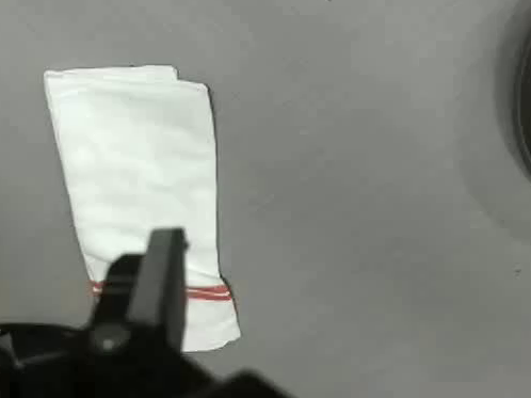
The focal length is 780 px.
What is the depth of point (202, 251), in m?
0.809
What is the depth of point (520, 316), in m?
0.817
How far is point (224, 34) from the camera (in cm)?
67.7
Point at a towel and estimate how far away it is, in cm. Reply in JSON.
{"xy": [132, 122], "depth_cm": 73.2}
